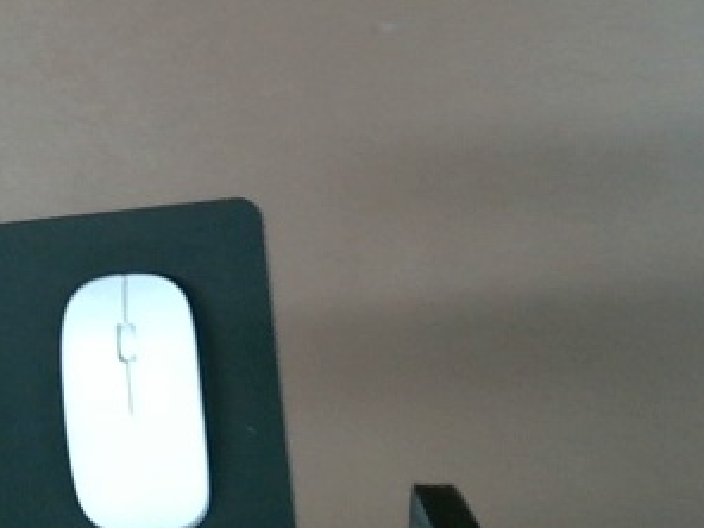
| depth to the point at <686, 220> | 41.1 cm |
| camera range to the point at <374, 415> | 41.0 cm |
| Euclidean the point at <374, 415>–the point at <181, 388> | 8.4 cm |
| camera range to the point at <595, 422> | 41.8 cm |
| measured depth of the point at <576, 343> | 41.3 cm |
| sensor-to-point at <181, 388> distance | 39.3 cm |
